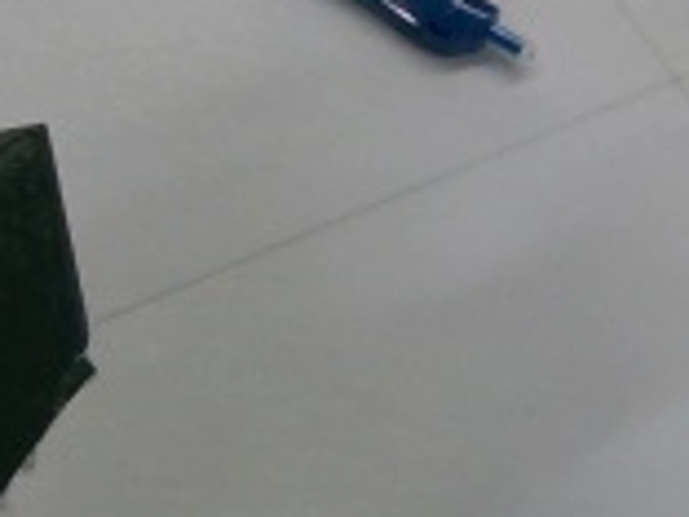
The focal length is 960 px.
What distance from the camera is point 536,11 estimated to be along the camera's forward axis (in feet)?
0.749

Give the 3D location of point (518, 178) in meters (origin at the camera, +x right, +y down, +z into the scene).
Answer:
(0.039, -0.017, 0.207)

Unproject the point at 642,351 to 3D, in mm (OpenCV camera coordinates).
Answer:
(61, 19, 190)

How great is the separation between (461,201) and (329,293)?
3.5 centimetres

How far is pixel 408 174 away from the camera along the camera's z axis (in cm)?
20.7

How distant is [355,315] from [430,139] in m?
0.045

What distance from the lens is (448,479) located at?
0.587ft

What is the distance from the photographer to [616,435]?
0.183 metres

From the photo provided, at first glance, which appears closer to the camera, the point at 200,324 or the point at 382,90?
the point at 200,324

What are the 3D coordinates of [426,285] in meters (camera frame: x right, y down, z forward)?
(0.017, 0.005, 0.196)

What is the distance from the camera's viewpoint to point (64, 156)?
0.207 m

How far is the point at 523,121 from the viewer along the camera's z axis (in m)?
0.214

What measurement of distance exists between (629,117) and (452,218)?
5.1 cm

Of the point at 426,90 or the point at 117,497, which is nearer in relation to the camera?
the point at 117,497

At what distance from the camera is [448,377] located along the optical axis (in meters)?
0.187

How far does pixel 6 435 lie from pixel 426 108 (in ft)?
0.484

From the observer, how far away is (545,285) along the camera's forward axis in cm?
19.7

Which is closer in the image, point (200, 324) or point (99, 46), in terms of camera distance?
point (200, 324)

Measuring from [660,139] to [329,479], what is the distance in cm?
10.7

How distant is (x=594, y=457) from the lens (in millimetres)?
181

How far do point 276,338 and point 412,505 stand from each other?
42 mm
